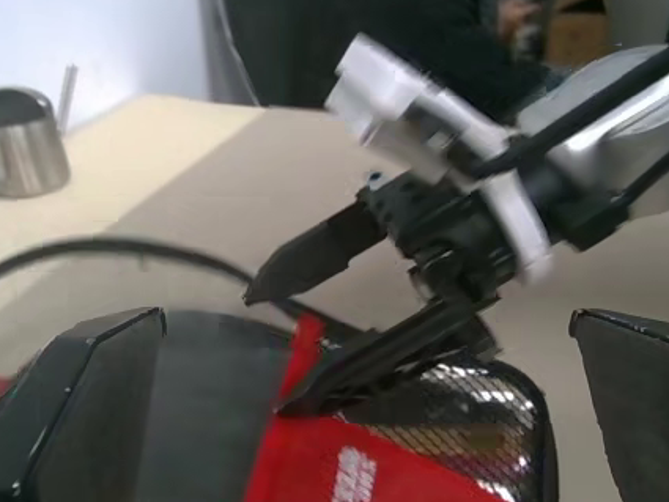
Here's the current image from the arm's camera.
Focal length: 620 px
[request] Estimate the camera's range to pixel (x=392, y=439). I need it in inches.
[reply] 10.0 in
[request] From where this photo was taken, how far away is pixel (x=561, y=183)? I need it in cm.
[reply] 24.3 cm
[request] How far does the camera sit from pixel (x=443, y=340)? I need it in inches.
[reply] 9.5 in
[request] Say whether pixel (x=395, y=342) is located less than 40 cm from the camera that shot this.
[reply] yes
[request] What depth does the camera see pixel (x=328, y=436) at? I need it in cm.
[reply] 24.5 cm
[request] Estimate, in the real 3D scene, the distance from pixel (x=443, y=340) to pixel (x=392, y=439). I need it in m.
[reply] 0.049 m
